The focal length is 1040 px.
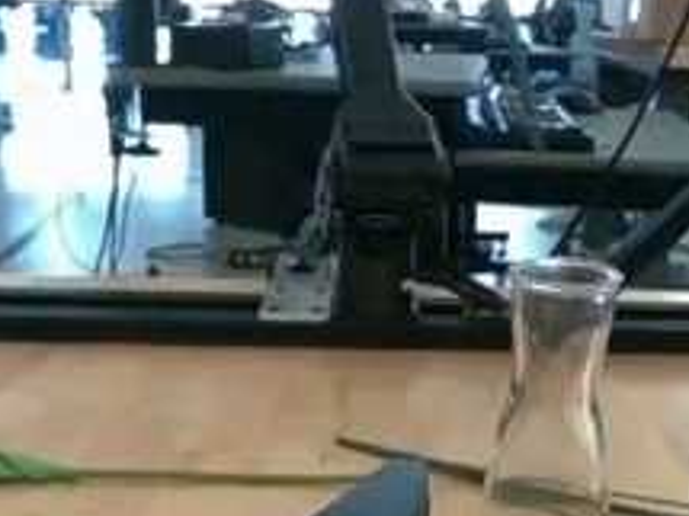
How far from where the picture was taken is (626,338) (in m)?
0.781

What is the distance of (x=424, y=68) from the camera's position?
1409 millimetres

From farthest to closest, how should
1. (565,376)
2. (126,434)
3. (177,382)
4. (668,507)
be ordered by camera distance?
(177,382)
(126,434)
(668,507)
(565,376)

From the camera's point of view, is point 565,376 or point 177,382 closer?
point 565,376

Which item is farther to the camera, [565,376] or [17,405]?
[17,405]

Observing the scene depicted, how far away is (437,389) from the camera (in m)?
0.677

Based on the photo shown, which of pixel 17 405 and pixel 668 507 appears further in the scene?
pixel 17 405

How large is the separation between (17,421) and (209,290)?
0.238m

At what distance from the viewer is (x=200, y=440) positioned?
0.603m

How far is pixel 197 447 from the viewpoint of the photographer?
593mm

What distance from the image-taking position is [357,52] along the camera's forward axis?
2.484 feet

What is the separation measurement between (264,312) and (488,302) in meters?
0.173

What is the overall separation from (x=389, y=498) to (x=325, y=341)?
677 mm

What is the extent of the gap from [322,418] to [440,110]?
2.385 ft

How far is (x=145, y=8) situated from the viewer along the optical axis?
1362 millimetres

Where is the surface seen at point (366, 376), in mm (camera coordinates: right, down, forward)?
(16, 81, 704)

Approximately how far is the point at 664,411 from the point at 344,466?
8.99 inches

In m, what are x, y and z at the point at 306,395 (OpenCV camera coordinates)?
(-0.023, 0.089, 0.670)

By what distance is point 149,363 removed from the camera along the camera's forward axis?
2.375ft

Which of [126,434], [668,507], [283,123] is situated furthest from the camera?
[283,123]

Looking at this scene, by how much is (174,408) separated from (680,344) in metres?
0.391

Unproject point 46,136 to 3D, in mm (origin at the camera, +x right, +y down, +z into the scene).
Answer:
(-1442, -583, 5360)

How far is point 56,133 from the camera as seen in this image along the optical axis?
535.3 centimetres
